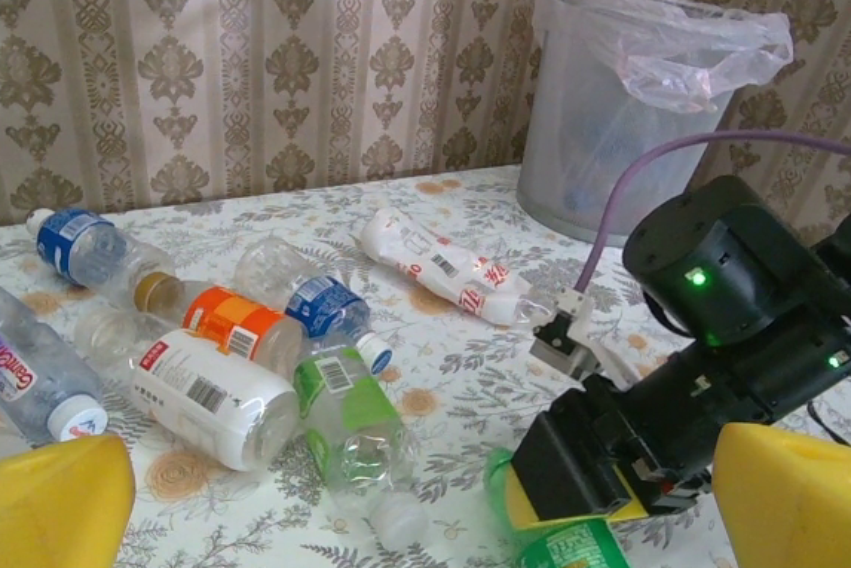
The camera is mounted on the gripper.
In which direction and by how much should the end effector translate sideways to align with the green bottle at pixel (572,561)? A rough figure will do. 8cm to the right
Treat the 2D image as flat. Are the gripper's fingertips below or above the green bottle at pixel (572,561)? above
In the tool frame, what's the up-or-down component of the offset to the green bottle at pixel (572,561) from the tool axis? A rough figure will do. 21cm down
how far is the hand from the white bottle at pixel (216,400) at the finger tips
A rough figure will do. ~31cm
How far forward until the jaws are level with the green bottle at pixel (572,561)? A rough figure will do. ~13cm
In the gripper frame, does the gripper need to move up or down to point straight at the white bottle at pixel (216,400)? down
